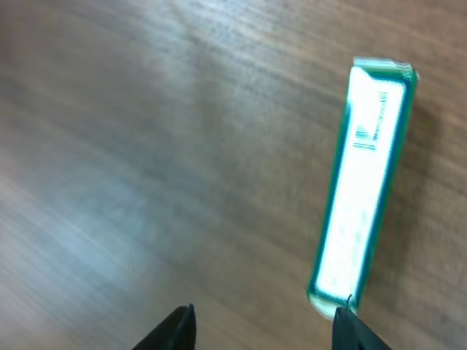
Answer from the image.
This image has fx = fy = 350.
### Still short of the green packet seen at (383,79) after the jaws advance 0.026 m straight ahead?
yes

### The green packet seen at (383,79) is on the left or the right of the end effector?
right

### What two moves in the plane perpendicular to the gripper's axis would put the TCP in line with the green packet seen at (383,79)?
right: 0.043 m, then up: 0.056 m

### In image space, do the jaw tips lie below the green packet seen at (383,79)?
yes

